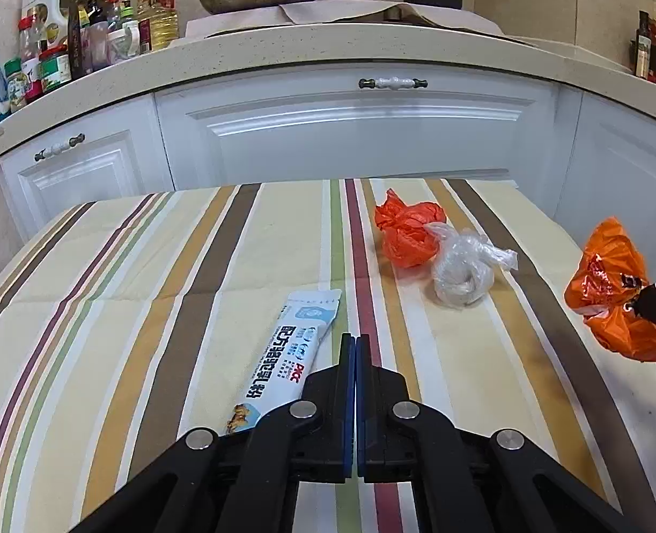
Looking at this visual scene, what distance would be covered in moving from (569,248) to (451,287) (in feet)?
0.618

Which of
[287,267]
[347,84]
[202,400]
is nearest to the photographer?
[202,400]

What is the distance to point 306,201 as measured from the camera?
1.292 ft

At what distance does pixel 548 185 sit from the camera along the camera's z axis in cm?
65.4

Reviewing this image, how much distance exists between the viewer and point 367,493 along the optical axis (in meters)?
0.140

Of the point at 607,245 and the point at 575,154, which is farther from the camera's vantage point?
the point at 575,154

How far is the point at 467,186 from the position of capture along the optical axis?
41.1 cm

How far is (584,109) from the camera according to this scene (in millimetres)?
480

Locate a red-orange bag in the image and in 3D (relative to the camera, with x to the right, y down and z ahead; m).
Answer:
(407, 234), at (0.063, -0.026, 0.259)

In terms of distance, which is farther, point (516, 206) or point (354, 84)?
point (354, 84)

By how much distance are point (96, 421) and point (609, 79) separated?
84.6 cm

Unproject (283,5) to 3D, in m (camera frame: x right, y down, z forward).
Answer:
(-0.104, -0.528, 0.514)

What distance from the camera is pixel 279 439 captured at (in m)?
0.068

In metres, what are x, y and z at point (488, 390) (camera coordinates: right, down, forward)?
(0.099, 0.078, 0.180)

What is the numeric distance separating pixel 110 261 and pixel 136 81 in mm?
290

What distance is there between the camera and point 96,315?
254mm

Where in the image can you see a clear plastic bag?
[461, 271]

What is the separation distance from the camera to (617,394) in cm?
15.2

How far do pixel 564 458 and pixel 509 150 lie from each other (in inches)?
25.77
